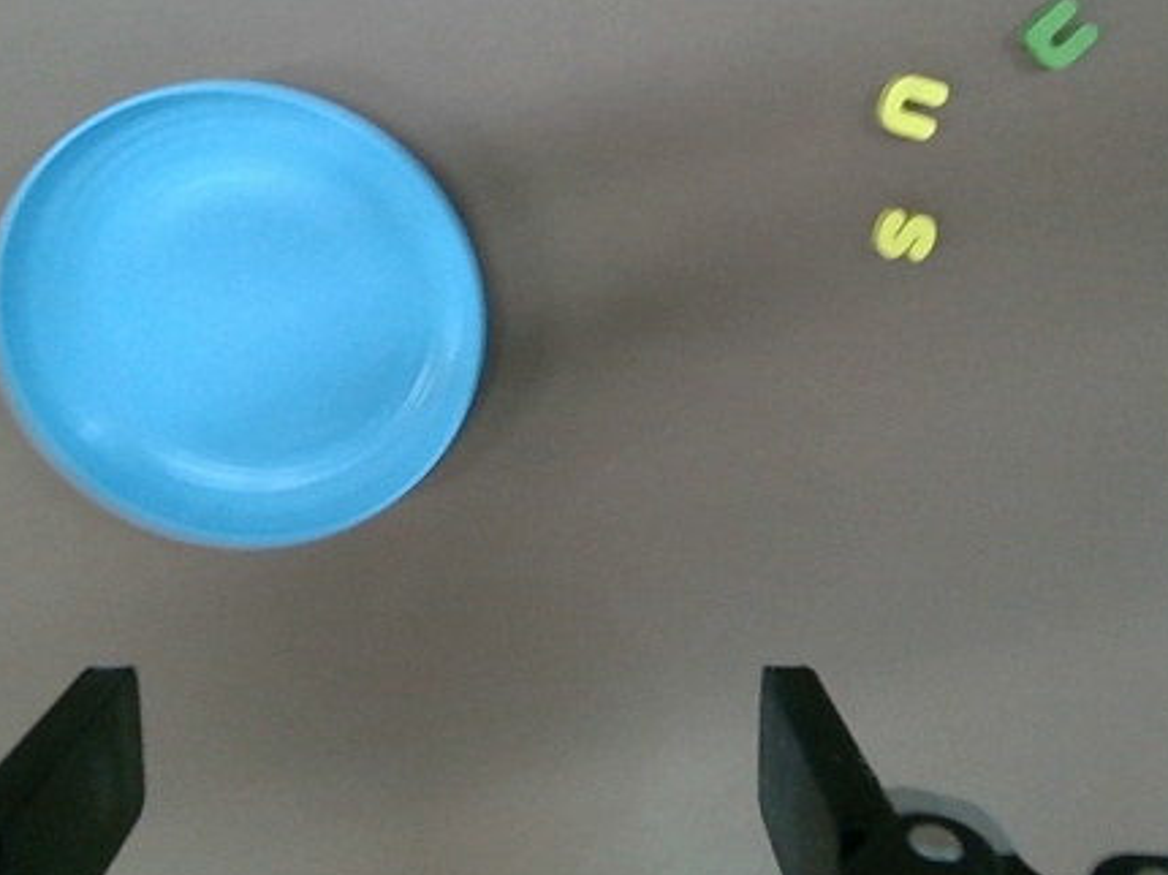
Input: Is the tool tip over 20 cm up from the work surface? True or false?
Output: True
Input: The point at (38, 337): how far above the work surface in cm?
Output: 1.7
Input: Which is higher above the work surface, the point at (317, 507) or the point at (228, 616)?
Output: point at (317, 507)
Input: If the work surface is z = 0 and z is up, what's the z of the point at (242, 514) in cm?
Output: 1.9
